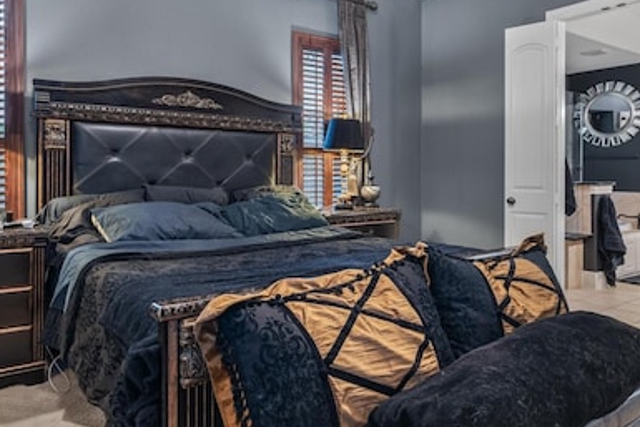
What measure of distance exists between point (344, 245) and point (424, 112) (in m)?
2.92

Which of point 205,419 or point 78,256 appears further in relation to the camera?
point 78,256

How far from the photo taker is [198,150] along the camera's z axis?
3.60 m

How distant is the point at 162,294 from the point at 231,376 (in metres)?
0.59

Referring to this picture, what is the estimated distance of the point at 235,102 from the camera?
3845 mm

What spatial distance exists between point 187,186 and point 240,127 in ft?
2.17

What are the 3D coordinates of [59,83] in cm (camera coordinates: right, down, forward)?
(-165, -82, 304)

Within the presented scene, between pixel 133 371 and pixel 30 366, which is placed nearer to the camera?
pixel 133 371

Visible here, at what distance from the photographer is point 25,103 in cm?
300

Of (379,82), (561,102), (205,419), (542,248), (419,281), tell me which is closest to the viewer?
(205,419)

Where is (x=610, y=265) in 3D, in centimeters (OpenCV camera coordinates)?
(292, 50, 540)

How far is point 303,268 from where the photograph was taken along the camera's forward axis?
206cm

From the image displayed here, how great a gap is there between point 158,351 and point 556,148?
375cm

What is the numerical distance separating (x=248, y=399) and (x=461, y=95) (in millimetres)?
4397

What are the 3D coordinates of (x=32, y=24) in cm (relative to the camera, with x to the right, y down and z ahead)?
(-181, -119, 300)

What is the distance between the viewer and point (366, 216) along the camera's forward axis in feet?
13.3

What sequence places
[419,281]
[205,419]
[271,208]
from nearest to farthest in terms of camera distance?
[205,419]
[419,281]
[271,208]

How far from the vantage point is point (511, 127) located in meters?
4.49

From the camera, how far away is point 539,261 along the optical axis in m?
2.17

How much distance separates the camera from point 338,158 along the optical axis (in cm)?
471

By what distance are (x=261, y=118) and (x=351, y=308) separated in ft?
9.22

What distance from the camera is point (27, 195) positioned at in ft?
10.0
